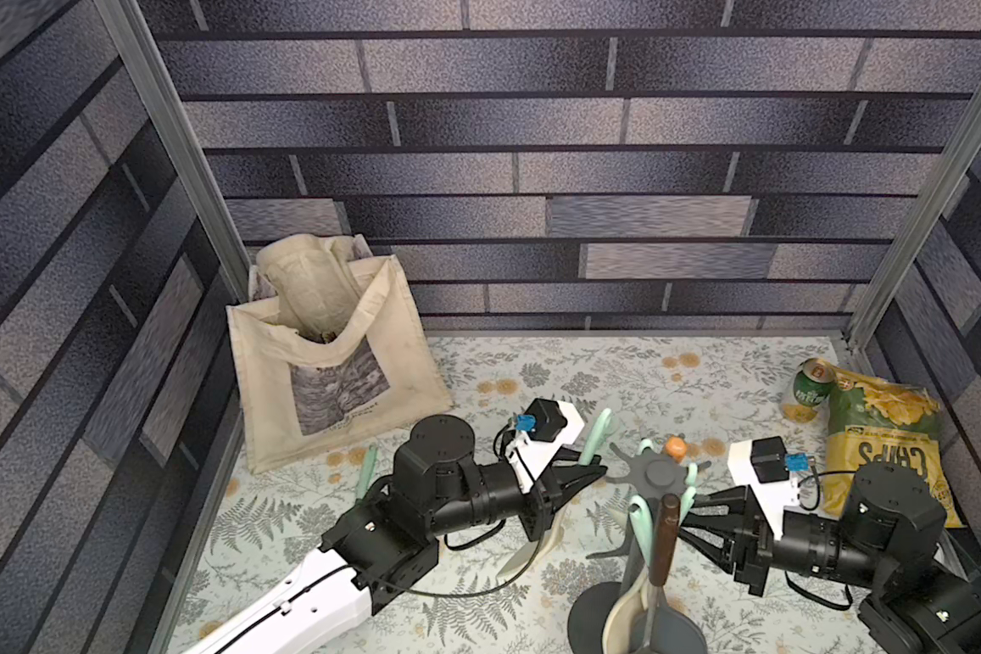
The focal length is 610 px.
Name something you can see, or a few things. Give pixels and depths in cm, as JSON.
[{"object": "green drink can", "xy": [816, 377], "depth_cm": 102.2}]
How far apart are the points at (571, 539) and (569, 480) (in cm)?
37.4
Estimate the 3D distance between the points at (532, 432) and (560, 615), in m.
0.434
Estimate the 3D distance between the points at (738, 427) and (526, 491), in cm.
62.2
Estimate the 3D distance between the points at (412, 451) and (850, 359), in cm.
102.7
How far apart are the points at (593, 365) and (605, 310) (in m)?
0.126
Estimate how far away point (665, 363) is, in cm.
119.2
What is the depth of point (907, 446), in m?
0.985
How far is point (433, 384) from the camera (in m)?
1.084
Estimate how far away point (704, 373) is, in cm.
117.6
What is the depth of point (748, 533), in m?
0.563
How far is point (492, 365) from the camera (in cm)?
118.5
